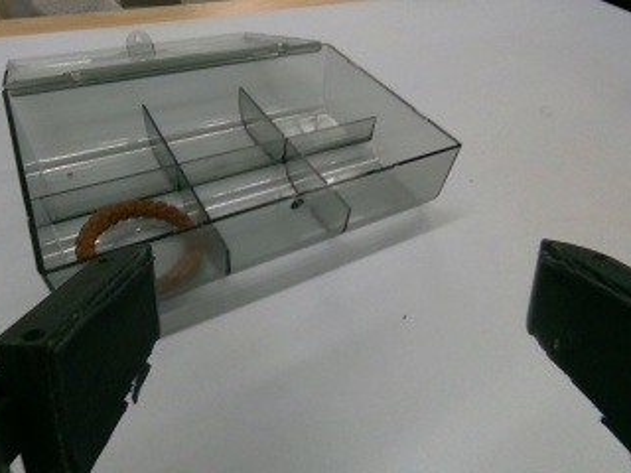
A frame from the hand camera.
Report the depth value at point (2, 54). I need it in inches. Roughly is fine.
It's about 12 in away.
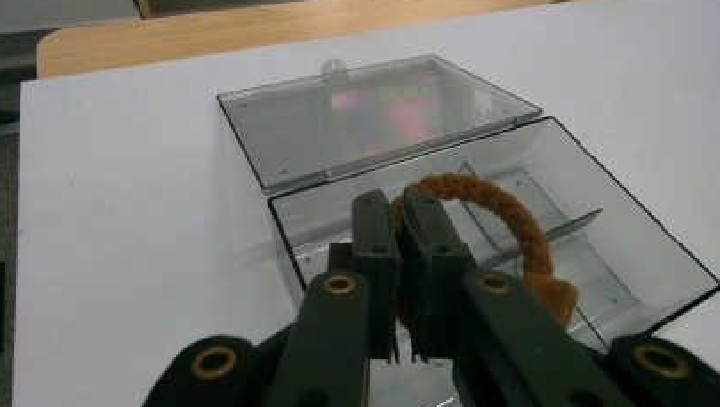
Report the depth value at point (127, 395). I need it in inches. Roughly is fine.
It's about 6 in away.
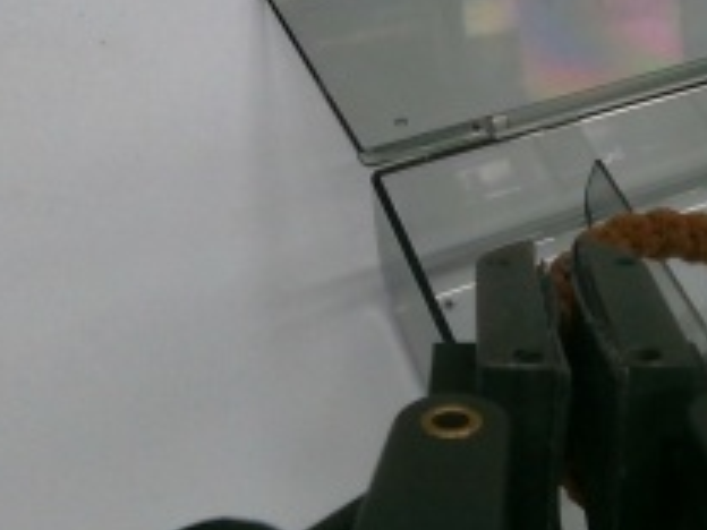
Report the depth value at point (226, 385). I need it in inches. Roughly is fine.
It's about 7 in away.
